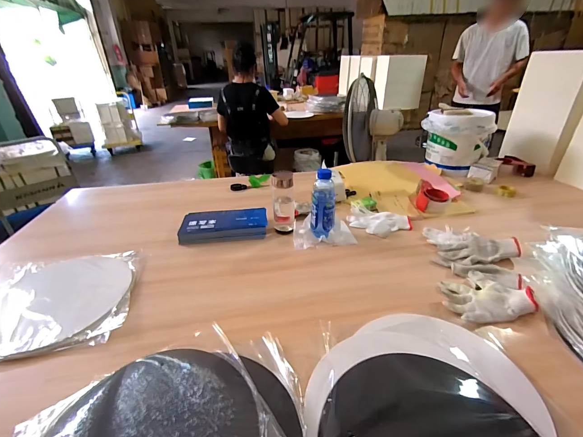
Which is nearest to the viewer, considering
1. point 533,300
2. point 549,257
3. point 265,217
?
point 549,257

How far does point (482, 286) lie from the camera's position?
25.69 inches

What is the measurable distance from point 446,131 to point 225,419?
4.076ft

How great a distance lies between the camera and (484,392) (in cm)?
45.1

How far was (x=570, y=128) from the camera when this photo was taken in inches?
45.06

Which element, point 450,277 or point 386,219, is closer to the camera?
point 450,277

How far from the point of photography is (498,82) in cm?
229.2

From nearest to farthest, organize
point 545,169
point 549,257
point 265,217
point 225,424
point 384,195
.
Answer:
point 225,424 → point 549,257 → point 265,217 → point 384,195 → point 545,169

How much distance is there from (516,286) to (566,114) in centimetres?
93.9

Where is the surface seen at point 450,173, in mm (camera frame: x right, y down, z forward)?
(675, -191, 1251)

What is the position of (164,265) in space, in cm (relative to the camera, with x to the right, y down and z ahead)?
(-32.0, 11.9, 73.6)

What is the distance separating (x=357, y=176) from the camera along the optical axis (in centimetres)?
120.8

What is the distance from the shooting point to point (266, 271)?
0.739 m

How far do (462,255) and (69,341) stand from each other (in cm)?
89.5

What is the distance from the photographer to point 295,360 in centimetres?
51.2

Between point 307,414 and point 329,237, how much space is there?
1.579 feet

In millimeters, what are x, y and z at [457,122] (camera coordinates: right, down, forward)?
(652, -375, 1153)

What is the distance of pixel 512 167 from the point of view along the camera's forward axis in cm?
126.8

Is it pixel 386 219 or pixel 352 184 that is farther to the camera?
pixel 352 184

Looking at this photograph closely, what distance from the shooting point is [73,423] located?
42.0 centimetres

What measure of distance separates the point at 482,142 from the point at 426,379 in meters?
1.057

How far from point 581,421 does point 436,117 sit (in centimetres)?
109.8

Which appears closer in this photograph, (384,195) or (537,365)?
(537,365)
